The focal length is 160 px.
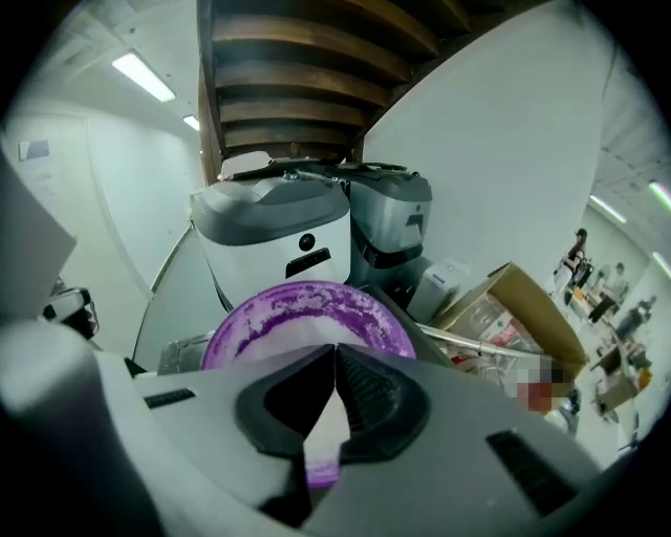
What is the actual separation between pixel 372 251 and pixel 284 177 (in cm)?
61.5

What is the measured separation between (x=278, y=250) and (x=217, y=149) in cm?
127.7

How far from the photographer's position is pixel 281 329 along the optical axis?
0.182 metres

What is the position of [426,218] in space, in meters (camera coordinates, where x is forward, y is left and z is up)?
(0.875, -0.560, 0.287)

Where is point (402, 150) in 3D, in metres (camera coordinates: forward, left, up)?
(0.999, -0.511, 0.876)

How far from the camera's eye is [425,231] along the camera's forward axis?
3.143 feet

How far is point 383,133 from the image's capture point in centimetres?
108.0

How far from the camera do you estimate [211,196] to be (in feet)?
1.161

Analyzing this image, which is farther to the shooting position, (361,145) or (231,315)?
(361,145)

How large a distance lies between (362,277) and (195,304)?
1662 millimetres

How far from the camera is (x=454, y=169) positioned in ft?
2.422

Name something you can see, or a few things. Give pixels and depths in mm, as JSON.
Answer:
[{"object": "bucket", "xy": [305, 320], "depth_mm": 195}]

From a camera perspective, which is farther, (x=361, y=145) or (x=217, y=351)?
(x=361, y=145)

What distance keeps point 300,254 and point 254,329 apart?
0.994 feet

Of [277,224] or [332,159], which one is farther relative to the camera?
[332,159]

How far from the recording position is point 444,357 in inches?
9.54

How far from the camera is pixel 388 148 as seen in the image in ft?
3.611

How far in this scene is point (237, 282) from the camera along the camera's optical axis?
38.7 centimetres
